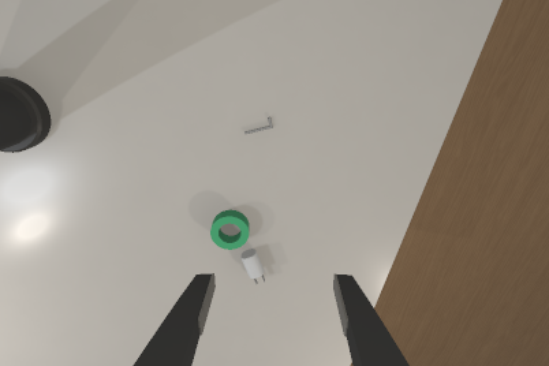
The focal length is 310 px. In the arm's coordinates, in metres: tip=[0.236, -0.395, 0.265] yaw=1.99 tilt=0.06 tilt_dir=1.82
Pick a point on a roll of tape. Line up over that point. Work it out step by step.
Roll of tape: pixel (228, 239)
Going straight down, the gripper lands at: (264, 131)
Error right in the picture ≈ -0.055 m
Error up in the picture ≈ -0.158 m
Picture right, in the arm's axes = (cos(yaw), sin(yaw)) = (cos(1.99), sin(1.99)) = (-0.407, 0.913)
Picture up, in the arm's axes = (-sin(yaw), cos(yaw)) = (-0.913, -0.407)
Move = error right × picture right + error up × picture up = -0.055 × (-0.407, 0.913) + (-0.158) × (-0.913, -0.407) = (0.167, 0.014) m
Target = tip + move = (0.236, -0.395) + (0.167, 0.014) = (0.403, -0.381) m
Length of the move = √(0.167² + 0.014²) = 0.168 m
Lined up to begin with (within 0.02 m)? 0.168 ≥ 0.02, so no
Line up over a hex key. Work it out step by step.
Hex key: pixel (261, 129)
Going straight down, the gripper lands at: (264, 131)
Error right in the picture ≈ -0.005 m
Error up in the picture ≈ 0.003 m
Picture right, in the arm's axes = (cos(yaw), sin(yaw)) = (cos(1.99), sin(1.99)) = (-0.407, 0.913)
Picture up, in the arm's axes = (-sin(yaw), cos(yaw)) = (-0.913, -0.407)
Move = error right × picture right + error up × picture up = -0.005 × (-0.407, 0.913) + 0.003 × (-0.913, -0.407) = (-0.001, -0.006) m
Target = tip + move = (0.236, -0.395) + (-0.001, -0.006) = (0.235, -0.401) m
Length of the move = √((-0.001)² + (-0.006)²) = 0.006 m
Lined up to begin with (within 0.02 m)? 0.006 < 0.02, so yes
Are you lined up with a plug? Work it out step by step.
Plug: pixel (253, 264)
Going straight down, the gripper lands at: (264, 131)
Error right in the picture ≈ -0.021 m
Error up in the picture ≈ -0.194 m
Picture right, in the arm's axes = (cos(yaw), sin(yaw)) = (cos(1.99), sin(1.99)) = (-0.407, 0.913)
Picture up, in the arm's axes = (-sin(yaw), cos(yaw)) = (-0.913, -0.407)
Move = error right × picture right + error up × picture up = -0.021 × (-0.407, 0.913) + (-0.194) × (-0.913, -0.407) = (0.186, 0.060) m
Target = tip + move = (0.236, -0.395) + (0.186, 0.060) = (0.422, -0.335) m
Length of the move = √(0.186² + 0.060²) = 0.195 m
Lined up (within 0.02 m)? 0.195 ≥ 0.02, so no
